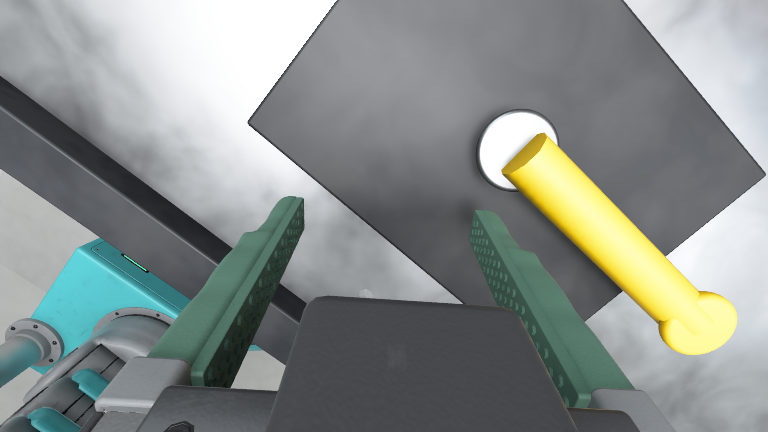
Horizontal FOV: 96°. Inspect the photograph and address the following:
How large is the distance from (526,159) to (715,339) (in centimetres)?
14.0

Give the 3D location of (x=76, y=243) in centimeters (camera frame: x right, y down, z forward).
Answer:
(-90.9, 8.1, 102.8)

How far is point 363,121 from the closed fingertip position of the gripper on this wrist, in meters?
0.051

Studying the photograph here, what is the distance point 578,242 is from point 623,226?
0.020 metres

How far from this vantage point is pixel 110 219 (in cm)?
21.8

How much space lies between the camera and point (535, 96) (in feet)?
0.559

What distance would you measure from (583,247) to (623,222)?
0.80 inches

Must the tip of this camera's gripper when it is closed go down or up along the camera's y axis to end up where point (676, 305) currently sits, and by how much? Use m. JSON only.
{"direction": "down", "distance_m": 0.042}

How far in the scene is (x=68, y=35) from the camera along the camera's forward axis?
210 mm

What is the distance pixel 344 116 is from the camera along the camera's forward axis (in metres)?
0.174

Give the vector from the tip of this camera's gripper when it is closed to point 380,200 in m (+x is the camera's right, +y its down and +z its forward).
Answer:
(-0.004, -0.010, 0.018)

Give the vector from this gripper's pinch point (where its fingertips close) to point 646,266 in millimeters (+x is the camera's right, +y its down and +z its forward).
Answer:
(122, 22, -4)

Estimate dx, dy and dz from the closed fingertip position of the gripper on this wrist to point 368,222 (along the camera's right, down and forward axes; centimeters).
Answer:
(-1.1, 0.2, 2.2)

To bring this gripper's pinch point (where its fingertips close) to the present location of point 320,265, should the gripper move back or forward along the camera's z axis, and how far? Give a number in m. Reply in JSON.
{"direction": "forward", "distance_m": 0.085}

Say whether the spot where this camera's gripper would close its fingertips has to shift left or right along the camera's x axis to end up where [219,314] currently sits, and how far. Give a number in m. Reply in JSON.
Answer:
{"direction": "left", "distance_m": 0.044}

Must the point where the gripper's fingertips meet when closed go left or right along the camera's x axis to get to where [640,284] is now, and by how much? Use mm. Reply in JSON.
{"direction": "right", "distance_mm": 123}

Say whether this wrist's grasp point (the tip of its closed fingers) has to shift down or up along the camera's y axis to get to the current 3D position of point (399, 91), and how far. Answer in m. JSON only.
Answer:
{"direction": "up", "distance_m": 0.062}

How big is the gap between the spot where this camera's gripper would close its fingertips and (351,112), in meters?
0.056

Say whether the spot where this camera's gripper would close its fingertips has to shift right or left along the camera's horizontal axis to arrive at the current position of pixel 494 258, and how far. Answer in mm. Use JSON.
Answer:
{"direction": "right", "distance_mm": 41}

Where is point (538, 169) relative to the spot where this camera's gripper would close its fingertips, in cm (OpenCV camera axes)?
(6.5, -2.2, -1.7)
